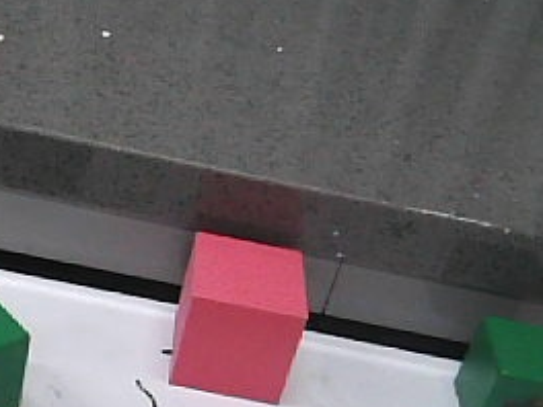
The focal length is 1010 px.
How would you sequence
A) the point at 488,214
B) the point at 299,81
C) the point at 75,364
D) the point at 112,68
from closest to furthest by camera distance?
the point at 75,364 → the point at 488,214 → the point at 112,68 → the point at 299,81

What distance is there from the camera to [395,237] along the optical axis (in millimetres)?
565

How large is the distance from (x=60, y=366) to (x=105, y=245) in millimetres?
84

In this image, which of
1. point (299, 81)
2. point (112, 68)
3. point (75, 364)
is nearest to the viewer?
point (75, 364)

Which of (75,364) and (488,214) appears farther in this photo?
(488,214)

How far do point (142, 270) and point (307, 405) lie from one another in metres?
0.12

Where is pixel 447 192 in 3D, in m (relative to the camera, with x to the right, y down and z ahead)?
(0.097, -0.006, 0.583)

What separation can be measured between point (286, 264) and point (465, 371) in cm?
12.0

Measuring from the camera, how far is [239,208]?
556mm

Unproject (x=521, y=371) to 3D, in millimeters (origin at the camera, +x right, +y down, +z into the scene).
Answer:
(126, 86, 536)

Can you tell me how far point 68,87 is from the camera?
0.58 metres

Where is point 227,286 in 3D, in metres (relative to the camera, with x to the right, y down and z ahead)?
(-0.022, 0.042, 0.512)

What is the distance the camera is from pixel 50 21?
25.72 inches

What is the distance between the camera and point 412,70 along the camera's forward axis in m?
0.73

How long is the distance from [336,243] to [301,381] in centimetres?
7.8

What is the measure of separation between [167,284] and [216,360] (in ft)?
0.28

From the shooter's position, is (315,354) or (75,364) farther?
(315,354)

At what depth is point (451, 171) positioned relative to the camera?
0.61 meters

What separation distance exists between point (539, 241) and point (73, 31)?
0.31 m

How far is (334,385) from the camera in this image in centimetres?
56.3

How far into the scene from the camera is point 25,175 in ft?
1.79

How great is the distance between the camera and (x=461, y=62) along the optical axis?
76.4 centimetres

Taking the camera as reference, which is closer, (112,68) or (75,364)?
(75,364)
